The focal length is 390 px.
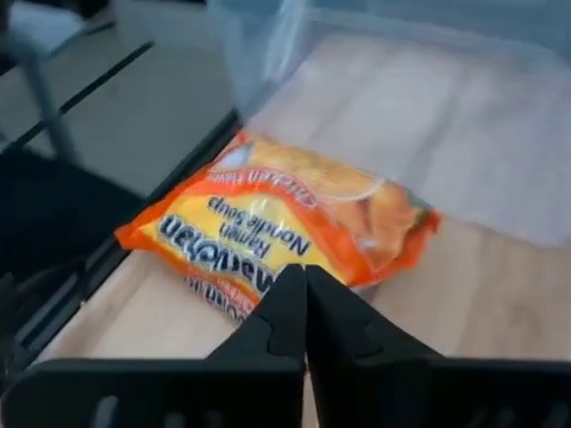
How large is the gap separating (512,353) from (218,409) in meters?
0.191

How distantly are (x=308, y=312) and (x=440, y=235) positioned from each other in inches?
6.65

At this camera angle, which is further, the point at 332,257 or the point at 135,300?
the point at 135,300

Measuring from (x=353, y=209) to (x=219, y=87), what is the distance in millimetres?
251

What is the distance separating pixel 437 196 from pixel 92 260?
8.70 inches

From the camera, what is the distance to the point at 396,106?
0.790ft

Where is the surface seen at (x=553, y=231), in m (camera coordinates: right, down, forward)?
(0.154, 0.010, 0.227)

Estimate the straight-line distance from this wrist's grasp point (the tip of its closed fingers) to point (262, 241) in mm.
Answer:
76

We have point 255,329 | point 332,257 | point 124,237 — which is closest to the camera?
point 255,329

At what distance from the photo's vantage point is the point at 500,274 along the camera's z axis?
0.691 feet

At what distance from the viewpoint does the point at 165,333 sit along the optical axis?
20.0 cm

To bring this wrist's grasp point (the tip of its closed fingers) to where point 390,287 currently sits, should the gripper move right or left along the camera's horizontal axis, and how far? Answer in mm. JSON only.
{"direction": "right", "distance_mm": 51}

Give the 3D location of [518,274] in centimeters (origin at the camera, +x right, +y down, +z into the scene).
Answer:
(12.4, 3.2, 21.0)

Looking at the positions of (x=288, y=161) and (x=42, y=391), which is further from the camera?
(x=288, y=161)

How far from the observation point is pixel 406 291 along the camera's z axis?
20.7 centimetres

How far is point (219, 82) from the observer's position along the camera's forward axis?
1.283ft

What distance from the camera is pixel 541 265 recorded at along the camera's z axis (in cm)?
21.2

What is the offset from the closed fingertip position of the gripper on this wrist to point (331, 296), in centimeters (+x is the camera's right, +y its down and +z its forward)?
(0.4, -0.1, -2.6)

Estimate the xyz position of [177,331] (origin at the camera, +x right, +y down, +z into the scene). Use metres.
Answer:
(-0.057, 0.062, 0.200)

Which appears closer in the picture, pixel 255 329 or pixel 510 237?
pixel 255 329

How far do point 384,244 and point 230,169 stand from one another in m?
0.098

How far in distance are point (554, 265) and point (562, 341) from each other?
0.147 feet

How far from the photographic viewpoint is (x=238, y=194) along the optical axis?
0.678 ft

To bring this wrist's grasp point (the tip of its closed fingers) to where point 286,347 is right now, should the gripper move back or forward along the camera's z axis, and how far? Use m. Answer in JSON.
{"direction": "back", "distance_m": 0.048}

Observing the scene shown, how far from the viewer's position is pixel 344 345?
6.6cm

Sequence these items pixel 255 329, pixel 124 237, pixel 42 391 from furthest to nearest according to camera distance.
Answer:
pixel 124 237 > pixel 255 329 > pixel 42 391

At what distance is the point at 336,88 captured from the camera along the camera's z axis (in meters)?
0.247
